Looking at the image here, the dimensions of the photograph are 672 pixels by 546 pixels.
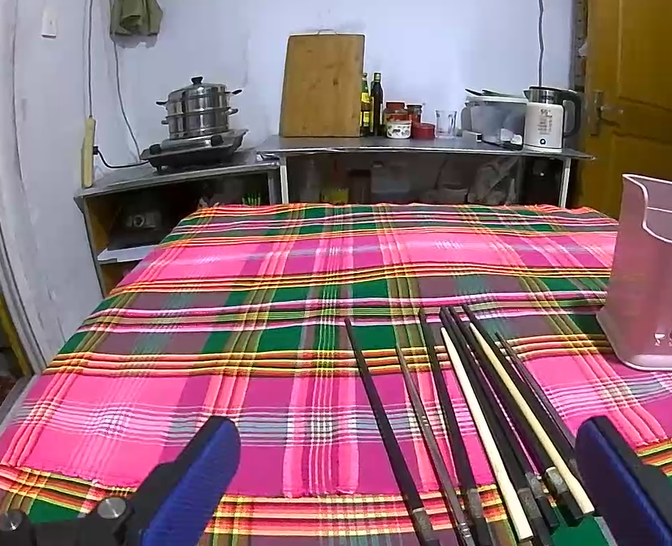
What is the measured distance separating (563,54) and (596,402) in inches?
74.81

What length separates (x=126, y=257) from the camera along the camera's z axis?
1372 mm

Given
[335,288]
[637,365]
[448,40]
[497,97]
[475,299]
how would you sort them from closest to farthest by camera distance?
[637,365], [475,299], [335,288], [497,97], [448,40]

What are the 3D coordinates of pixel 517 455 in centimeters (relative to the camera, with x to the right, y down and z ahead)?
(9.9, 10.3, 20.3)

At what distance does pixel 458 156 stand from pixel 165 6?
1432 mm

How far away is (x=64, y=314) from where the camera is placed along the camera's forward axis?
1196 millimetres

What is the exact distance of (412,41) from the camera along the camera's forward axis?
153.2 cm

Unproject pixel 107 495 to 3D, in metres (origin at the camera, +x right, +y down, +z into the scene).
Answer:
(-0.139, 0.123, 0.192)

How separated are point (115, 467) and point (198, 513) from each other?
0.182 meters

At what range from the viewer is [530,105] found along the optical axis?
126.5 cm

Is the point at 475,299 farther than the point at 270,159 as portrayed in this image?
No

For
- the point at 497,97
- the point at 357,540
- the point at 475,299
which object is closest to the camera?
the point at 357,540

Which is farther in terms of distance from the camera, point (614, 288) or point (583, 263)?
point (583, 263)

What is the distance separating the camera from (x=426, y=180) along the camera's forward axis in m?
1.664

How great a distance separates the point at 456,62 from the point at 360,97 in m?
0.450

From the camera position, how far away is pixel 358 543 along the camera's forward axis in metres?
0.169

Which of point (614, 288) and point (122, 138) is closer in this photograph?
point (614, 288)

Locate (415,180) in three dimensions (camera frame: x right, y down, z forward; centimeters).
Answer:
(31.8, -38.1, 166.0)

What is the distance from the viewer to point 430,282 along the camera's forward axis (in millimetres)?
405

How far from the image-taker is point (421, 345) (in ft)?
1.046

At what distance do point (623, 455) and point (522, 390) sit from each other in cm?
19.6

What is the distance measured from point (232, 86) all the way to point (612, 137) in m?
1.551

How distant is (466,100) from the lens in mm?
1552
